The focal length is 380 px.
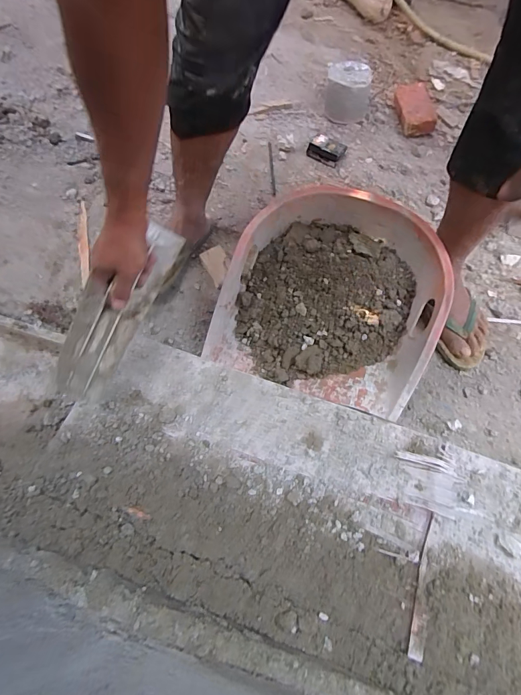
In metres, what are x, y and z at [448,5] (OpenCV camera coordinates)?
(0.655, -1.194, 1.326)

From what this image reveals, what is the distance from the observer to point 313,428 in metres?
0.658

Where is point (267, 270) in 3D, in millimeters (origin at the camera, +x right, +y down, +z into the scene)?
(14, -157, 781)

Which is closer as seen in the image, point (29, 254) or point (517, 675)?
point (517, 675)

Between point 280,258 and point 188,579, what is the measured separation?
58.6cm

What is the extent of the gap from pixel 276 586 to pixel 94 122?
63.2 cm

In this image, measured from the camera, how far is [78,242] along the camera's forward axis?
0.857m

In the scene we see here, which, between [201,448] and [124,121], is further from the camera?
[201,448]

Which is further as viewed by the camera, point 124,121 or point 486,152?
point 486,152

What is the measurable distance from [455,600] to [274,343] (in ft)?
1.605

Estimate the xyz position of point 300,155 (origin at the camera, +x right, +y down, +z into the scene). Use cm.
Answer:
(10.5, -50.7, 100.1)

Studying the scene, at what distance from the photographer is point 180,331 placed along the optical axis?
2.571 feet

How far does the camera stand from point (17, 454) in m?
0.637

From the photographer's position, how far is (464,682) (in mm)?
498

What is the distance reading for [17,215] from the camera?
90.2 cm

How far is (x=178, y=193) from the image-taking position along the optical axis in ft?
2.395

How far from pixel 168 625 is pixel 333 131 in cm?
112.1

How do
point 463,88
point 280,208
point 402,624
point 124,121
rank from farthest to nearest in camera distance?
point 463,88
point 280,208
point 402,624
point 124,121

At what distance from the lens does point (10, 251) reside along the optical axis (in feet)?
2.838

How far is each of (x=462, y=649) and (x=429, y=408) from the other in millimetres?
358

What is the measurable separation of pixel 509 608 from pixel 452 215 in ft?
2.062

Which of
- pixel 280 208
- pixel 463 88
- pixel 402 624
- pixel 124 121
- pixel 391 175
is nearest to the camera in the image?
pixel 124 121

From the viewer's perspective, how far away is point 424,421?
0.701 metres
